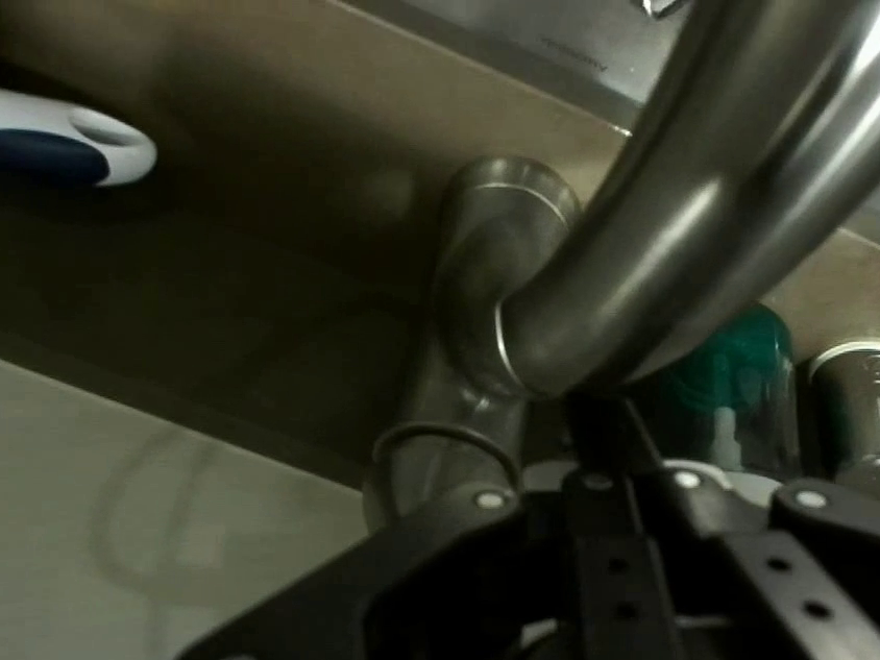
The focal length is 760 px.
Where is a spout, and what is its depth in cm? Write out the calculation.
Position in the image: (688, 229)
Edges: (652, 92), (825, 237)
Apparent span = √((825 - 652)² + (237 - 92)²) = 226 px
True span ≈ 3.3 cm
Depth = focal length · true span / apparent span = 760 · 3.3 / 226 = 11.1 cm
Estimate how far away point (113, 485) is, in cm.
31.8
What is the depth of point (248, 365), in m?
0.354
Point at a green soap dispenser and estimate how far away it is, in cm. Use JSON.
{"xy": [746, 366], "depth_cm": 34.8}
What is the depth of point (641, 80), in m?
0.337
